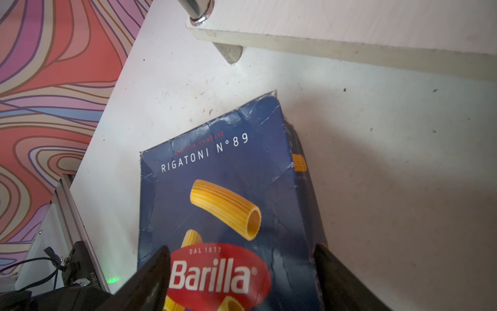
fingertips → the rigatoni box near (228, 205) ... 2.7 centimeters
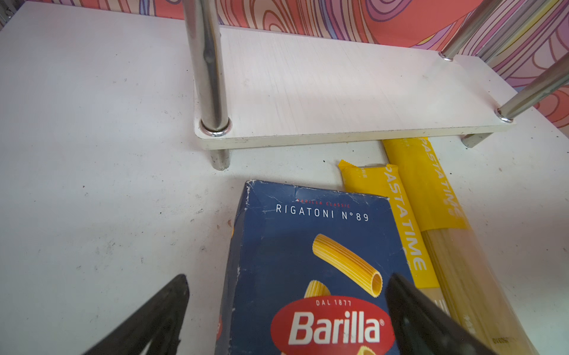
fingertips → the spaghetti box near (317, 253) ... 6.9 centimeters
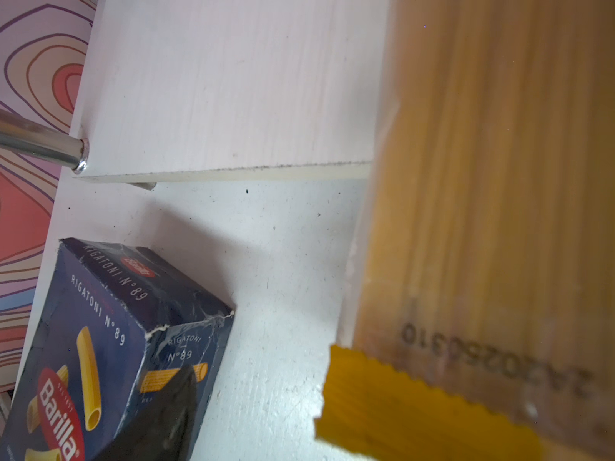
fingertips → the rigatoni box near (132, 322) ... 10.1 centimeters
